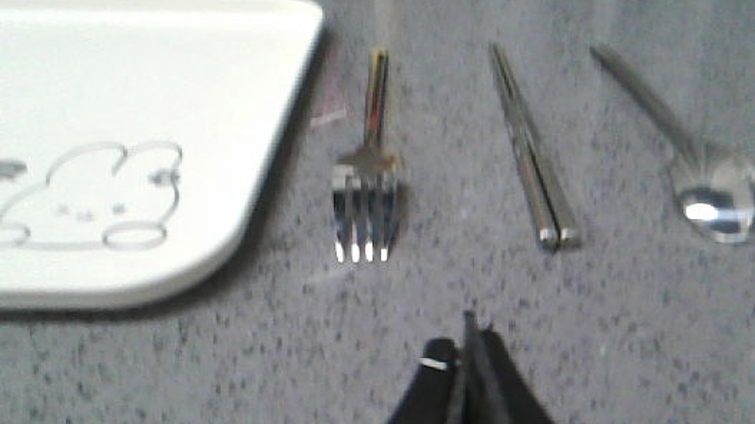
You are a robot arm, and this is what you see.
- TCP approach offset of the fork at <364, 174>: 137 millimeters
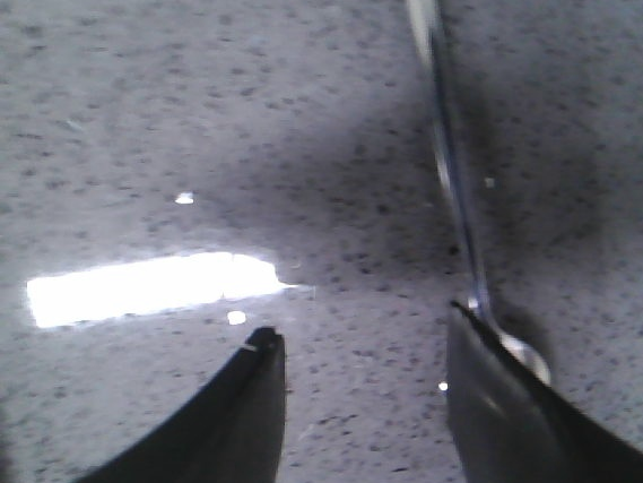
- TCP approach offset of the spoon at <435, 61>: 77 millimeters
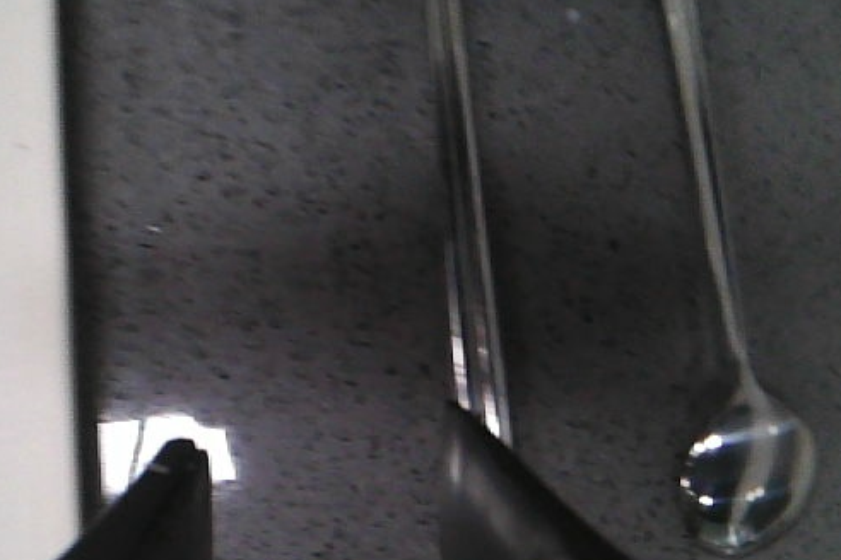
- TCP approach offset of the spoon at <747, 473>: 94 millimeters
